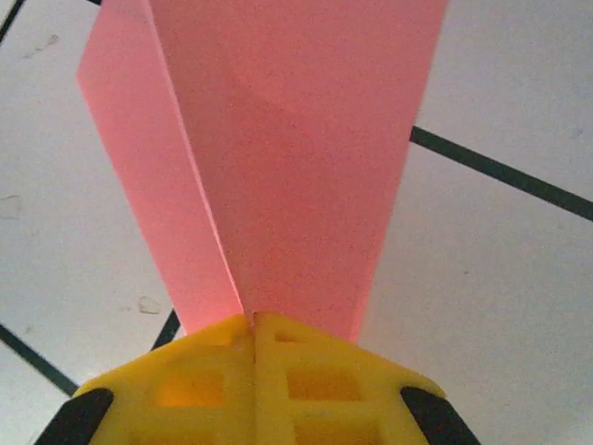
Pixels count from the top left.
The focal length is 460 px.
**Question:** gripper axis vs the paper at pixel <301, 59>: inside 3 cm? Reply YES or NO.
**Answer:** NO

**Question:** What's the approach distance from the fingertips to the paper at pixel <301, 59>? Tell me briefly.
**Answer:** Around 5.2 cm to go.

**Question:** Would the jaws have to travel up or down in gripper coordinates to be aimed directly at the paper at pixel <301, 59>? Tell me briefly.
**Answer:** Shift up.

